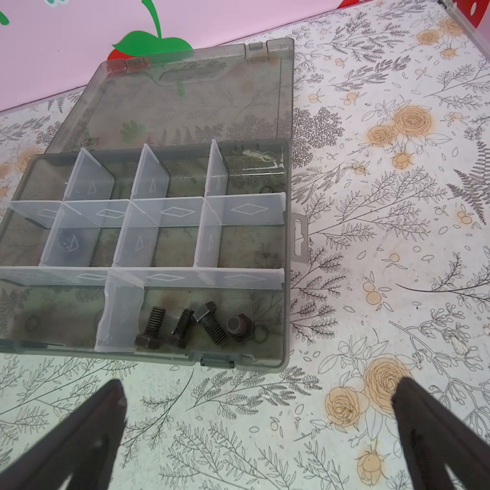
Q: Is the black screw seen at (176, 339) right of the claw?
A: no
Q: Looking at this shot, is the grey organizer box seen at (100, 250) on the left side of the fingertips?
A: yes
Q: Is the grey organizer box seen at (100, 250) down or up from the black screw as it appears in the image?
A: up
